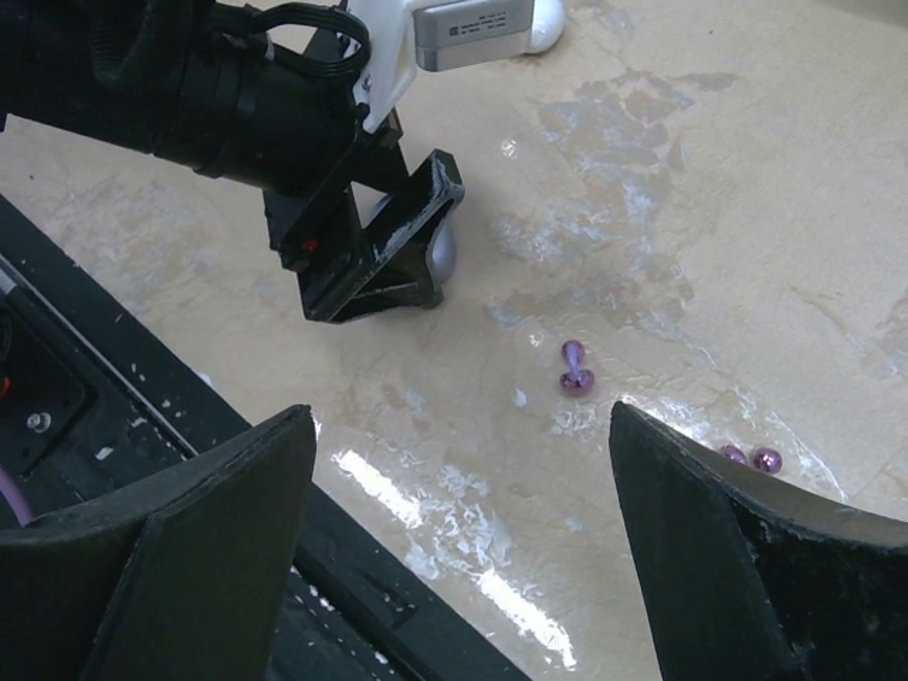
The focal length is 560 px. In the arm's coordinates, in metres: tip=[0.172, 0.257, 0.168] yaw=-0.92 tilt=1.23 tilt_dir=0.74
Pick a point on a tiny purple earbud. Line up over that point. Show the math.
Tiny purple earbud: at (768, 460)
Where the gripper would land: (537, 480)
Gap right in the image ≈ 0.110 m
Gap up in the image ≈ 0.006 m
Image right, in the arm's axes = (cos(yaw), sin(yaw)) = (cos(-0.92), sin(-0.92)) = (0.606, -0.796)
Image up, in the arm's axes = (-sin(yaw), cos(yaw)) = (0.796, 0.606)
Move = gap right × image right + gap up × image up = 0.110 × (0.606, -0.796) + 0.006 × (0.796, 0.606) = (0.071, -0.084) m
Target = tip + move = (0.172, 0.257) + (0.071, -0.084) = (0.243, 0.173) m
Distance to move = √(0.071² + (-0.084)²) = 0.110 m
Lined up to begin with (within 0.02 m)? 0.110 ≥ 0.02, so no
